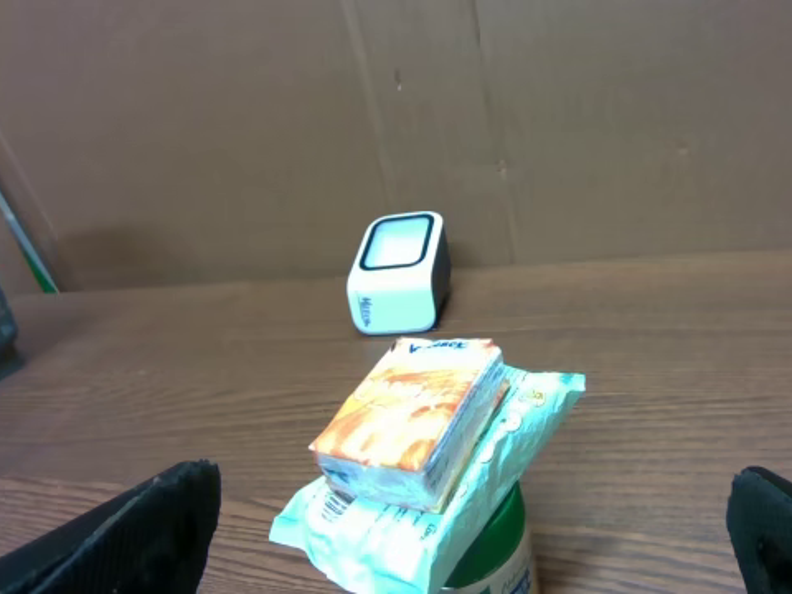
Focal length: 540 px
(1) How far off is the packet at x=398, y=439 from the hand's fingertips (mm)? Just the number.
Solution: 104
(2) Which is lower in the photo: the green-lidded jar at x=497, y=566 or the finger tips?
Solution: the green-lidded jar at x=497, y=566
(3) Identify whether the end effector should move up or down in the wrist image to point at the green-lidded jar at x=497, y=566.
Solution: down
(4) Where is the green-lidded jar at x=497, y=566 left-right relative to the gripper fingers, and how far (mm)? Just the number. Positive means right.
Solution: +8
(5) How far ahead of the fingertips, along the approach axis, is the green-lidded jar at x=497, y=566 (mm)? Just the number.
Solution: 78
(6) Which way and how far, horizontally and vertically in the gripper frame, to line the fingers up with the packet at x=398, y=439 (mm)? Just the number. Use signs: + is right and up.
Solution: (-28, -57)
